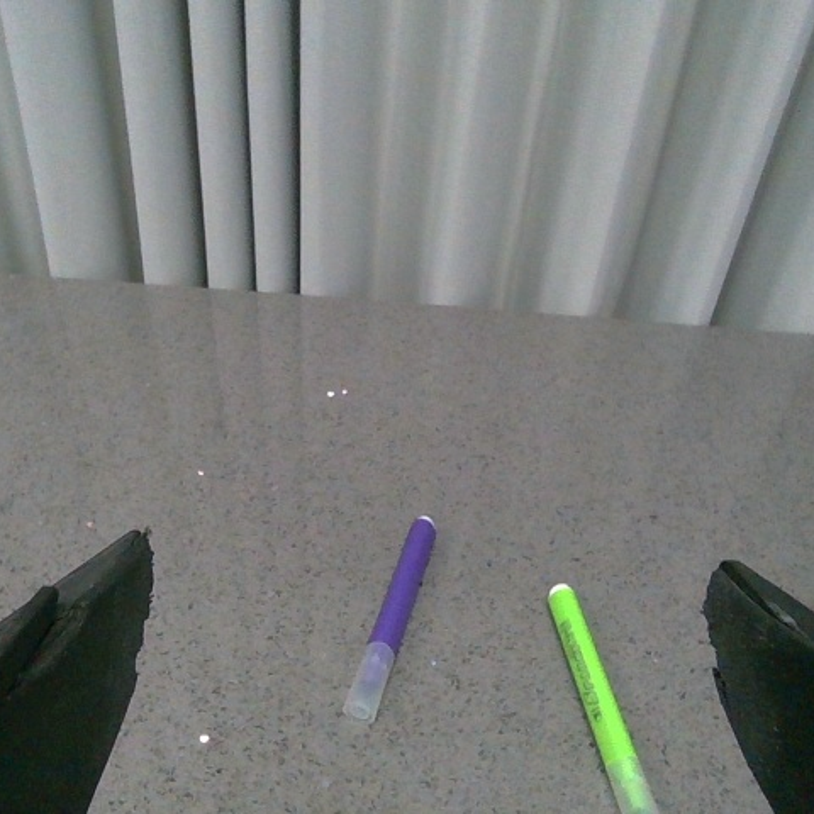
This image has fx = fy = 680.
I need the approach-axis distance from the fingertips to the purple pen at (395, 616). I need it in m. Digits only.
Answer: 0.175
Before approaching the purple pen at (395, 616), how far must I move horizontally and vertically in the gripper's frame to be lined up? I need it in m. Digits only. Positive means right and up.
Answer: [0.007, -0.196]
